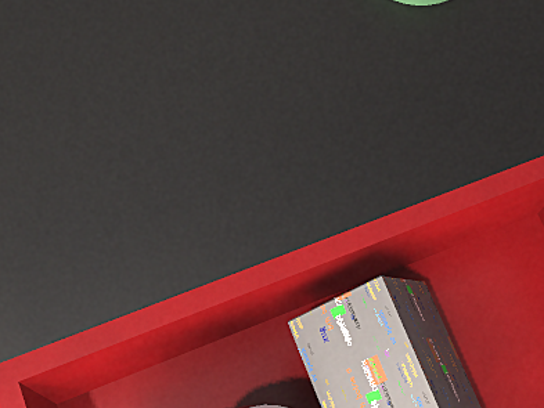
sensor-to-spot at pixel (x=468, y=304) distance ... 711 mm
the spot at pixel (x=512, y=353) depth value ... 701 mm
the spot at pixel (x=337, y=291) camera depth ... 705 mm
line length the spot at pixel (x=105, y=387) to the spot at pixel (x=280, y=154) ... 210 mm
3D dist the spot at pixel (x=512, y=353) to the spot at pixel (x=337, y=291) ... 135 mm
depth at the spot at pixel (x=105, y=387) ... 690 mm
